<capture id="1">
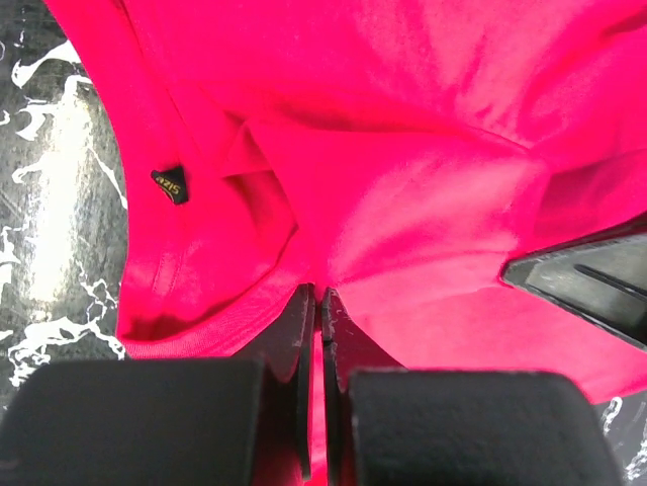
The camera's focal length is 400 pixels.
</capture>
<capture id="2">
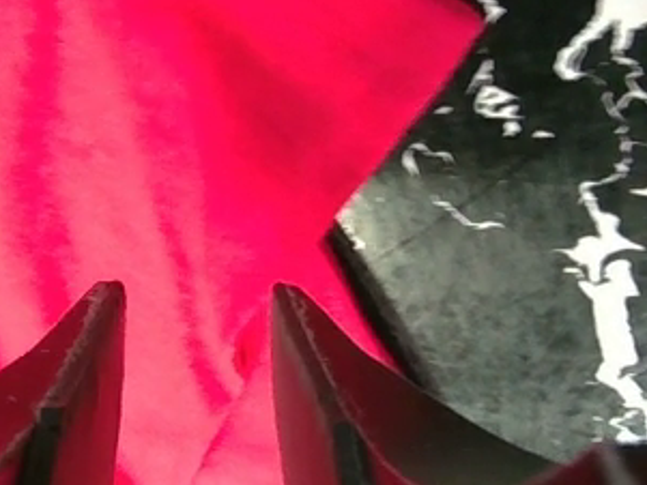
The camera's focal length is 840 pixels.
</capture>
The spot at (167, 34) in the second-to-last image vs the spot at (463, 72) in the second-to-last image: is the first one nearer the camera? Yes
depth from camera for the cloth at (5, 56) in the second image It's 0.161 m away.
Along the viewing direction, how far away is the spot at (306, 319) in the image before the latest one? That's 0.110 m.
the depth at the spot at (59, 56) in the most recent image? The spot at (59, 56) in the most recent image sits about 0.163 m away.
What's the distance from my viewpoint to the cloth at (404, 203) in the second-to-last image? 0.211 m, roughly.
